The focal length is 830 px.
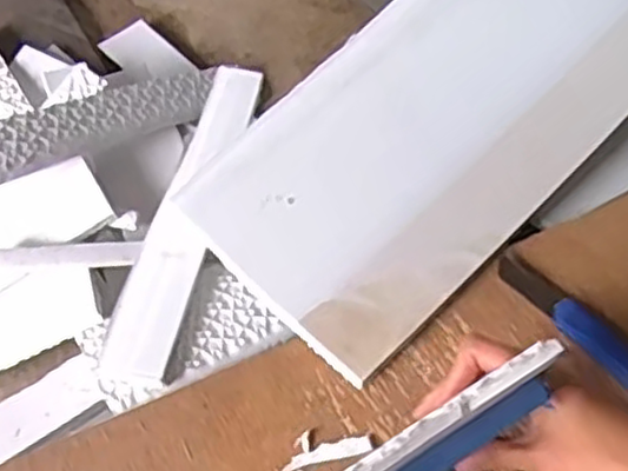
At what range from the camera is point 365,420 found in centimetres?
54.6

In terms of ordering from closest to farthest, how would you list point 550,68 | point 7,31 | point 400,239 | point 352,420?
1. point 352,420
2. point 400,239
3. point 550,68
4. point 7,31

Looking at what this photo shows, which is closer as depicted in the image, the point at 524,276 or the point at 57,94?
the point at 524,276

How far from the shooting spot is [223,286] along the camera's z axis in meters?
0.608

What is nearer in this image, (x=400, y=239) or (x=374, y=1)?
(x=400, y=239)

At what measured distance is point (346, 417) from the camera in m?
0.547

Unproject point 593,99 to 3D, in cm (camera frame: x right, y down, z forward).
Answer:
(21.5, -10.6, 66.9)

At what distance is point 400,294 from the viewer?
57.6 centimetres

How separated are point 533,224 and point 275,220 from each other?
202 mm

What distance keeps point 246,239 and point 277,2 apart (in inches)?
13.45

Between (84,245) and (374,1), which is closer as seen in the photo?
(84,245)

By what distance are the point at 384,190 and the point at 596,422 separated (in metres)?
0.252

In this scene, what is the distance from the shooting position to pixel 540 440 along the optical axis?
0.428 m

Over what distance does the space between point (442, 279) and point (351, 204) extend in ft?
0.277

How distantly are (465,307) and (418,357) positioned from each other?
0.051 m

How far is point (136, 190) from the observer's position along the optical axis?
673mm

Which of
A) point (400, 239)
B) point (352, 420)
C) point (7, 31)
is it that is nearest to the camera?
point (352, 420)

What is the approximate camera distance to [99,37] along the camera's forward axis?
2.638ft

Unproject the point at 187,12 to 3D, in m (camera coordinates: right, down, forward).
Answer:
(-0.128, -0.227, 0.827)

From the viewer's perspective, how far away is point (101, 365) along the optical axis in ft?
1.864

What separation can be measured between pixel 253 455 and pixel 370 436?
0.076 m

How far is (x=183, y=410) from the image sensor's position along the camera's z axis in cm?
54.1

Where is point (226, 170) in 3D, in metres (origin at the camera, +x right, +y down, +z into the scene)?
(-0.064, -0.048, 0.608)
